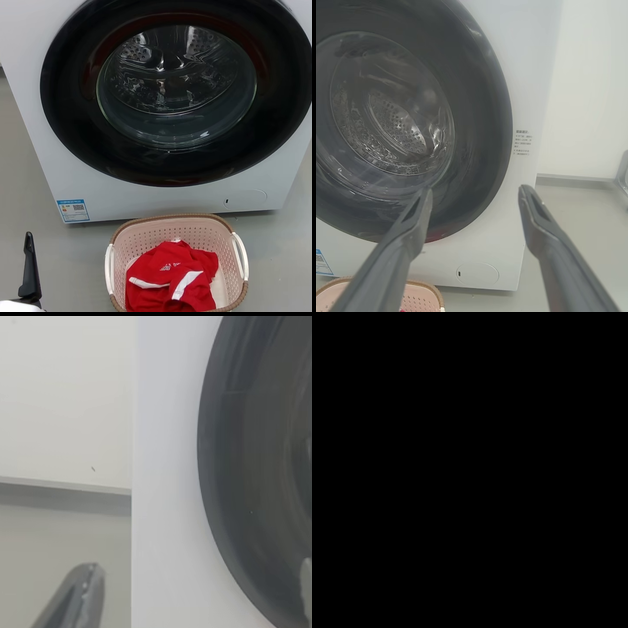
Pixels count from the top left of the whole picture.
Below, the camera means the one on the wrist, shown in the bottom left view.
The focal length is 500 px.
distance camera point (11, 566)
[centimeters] approx. 104.7cm
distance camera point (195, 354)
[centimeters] approx. 39.1cm
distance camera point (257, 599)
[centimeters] approx. 42.4cm
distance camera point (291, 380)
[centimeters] approx. 36.4cm
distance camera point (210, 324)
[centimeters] approx. 38.1cm
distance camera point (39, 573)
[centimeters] approx. 102.7cm
